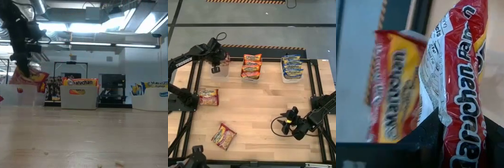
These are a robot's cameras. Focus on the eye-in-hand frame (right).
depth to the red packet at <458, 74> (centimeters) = 7.6
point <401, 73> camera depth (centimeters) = 17.7
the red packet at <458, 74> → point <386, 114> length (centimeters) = 11.7
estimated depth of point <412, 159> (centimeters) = 3.6
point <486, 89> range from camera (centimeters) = 21.0
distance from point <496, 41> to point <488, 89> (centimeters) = 7.0
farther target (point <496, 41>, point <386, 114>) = point <496, 41>
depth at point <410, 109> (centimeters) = 17.1
